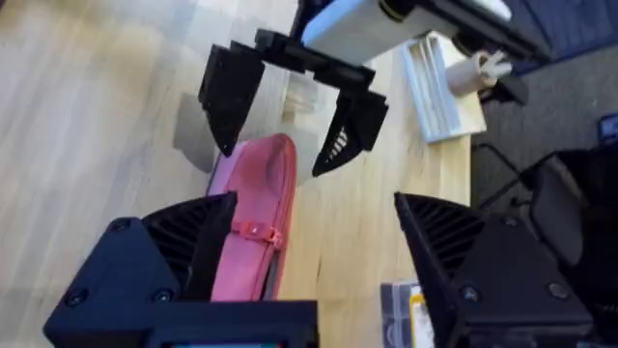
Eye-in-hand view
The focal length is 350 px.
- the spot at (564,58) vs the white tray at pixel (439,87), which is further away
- The spot at (564,58).
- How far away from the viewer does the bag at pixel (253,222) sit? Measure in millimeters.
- About 321 mm.
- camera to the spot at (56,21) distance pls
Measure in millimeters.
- About 339 mm.
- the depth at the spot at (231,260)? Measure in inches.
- About 12.7 in.
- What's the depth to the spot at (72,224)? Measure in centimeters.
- About 31.8 cm.
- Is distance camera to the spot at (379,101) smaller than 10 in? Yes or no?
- No.
